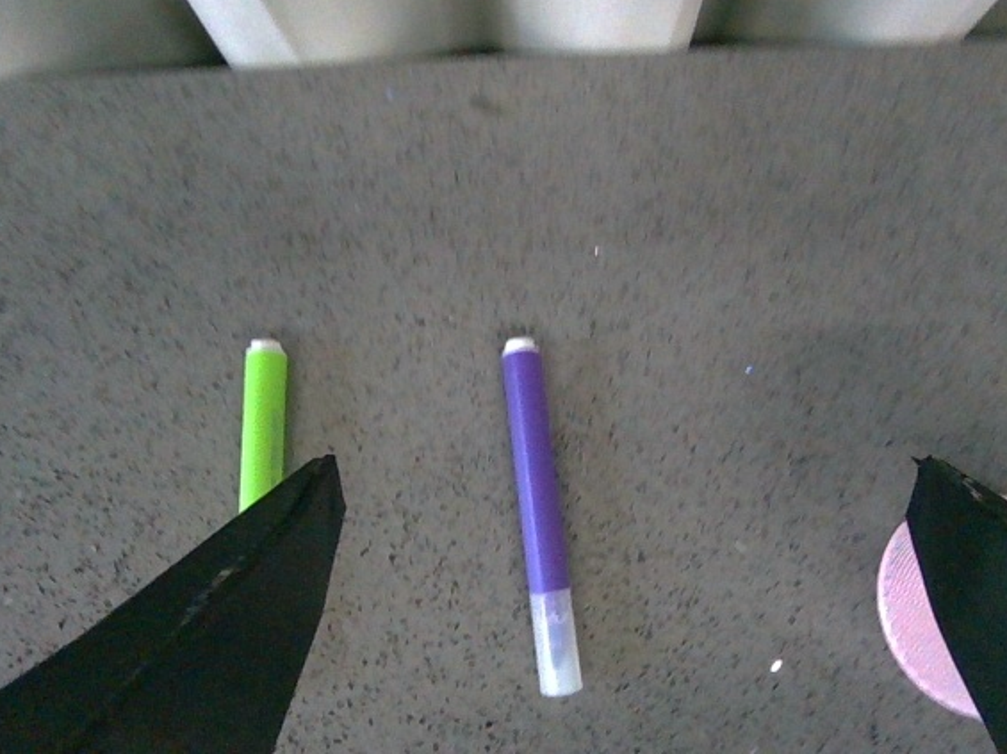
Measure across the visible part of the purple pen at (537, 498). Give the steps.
True span: about 13.5 cm
Edge pixels: (518, 337), (562, 696)
Apparent span = sqrt((562 - 518)^2 + (696 - 337)^2) = 362 px
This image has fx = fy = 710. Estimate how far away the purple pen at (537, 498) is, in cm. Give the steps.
Depth = focal length * true span / apparent span = 710 * 13.5 / 362 = 26.5 cm
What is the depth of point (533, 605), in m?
0.265
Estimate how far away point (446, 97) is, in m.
0.331
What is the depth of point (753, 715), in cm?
26.3
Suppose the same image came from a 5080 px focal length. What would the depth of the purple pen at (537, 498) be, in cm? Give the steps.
Depth = focal length * true span / apparent span = 5080 * 13.5 / 362 = 189.4 cm
